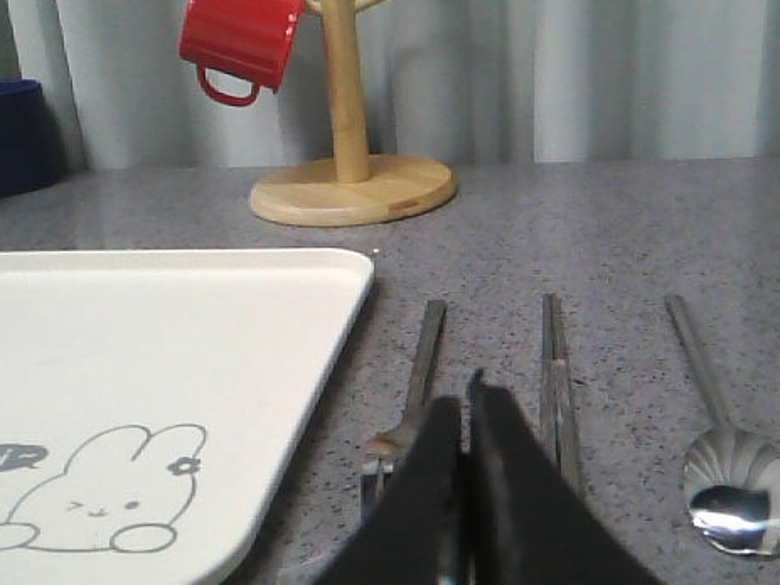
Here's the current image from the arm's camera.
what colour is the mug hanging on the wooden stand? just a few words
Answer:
bright red
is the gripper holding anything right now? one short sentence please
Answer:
it doesn't look like the gripper is holding anything.
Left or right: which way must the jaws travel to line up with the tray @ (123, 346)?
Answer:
left
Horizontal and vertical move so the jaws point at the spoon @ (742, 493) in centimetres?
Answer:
right by 8.7; down by 10.1
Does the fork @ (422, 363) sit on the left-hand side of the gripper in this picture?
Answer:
Yes
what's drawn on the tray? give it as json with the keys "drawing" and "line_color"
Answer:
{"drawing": "cartoon bunny", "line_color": "gray"}
